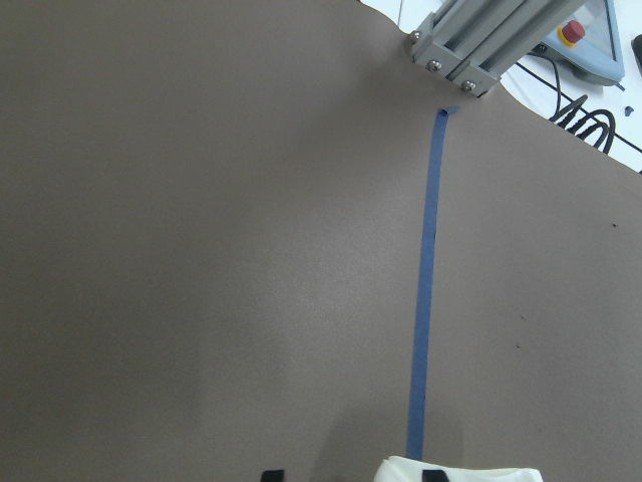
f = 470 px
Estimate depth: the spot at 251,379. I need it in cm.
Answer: 21.5cm
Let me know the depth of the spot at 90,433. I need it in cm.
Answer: 18.0cm
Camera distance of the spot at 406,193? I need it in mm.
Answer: 302mm
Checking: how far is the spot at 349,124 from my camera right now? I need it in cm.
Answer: 30.1cm
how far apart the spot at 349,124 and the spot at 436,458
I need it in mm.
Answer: 202mm
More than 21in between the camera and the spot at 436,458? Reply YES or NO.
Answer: NO
